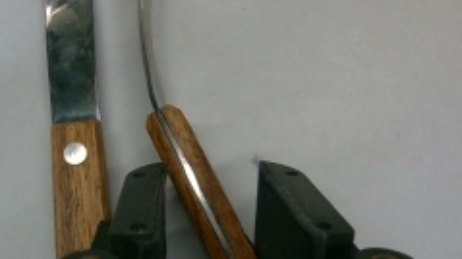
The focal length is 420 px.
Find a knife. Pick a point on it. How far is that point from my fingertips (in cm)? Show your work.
Where the fingertips would meet: at (213, 196), depth ≈ 11.4 cm
Knife: at (76, 140), depth ≈ 11.0 cm
Ahead = object depth − fingertip depth = 11.0 − 11.4 = -0.4 cm
Right of the fingertips ≈ -3.6 cm
Down from the fingertips ≈ -1.5 cm
Straight-line distance = √(ahead² + right² + down²) = √((-0.4)² + (-3.6)² + (-1.5)²) = 3.9 cm
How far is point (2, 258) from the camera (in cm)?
11.0
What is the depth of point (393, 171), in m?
0.117
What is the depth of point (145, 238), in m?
0.068
